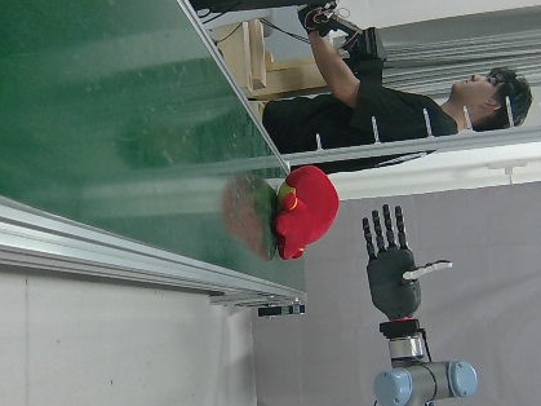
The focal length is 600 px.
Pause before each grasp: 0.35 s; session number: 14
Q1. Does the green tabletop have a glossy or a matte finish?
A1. Glossy

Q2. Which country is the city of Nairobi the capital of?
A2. Nairobi is the capital of Kenya.

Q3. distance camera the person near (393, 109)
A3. 1.934 metres

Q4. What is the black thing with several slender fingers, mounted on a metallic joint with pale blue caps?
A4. It is a robotic hand attached to a robot arm.

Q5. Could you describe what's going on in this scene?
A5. The picture is turned on its side and shows a shiny green table with a soft red object near its edge. A dark-haired person in a black top is on the far side, and a robot arm with a human-like hand is nearby. The surroundings include pale walls and some light wooden pieces.

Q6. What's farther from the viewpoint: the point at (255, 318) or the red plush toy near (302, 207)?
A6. The point at (255, 318)

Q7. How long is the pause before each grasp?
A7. 0.35 seconds

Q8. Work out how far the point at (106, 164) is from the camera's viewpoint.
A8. 0.375 metres

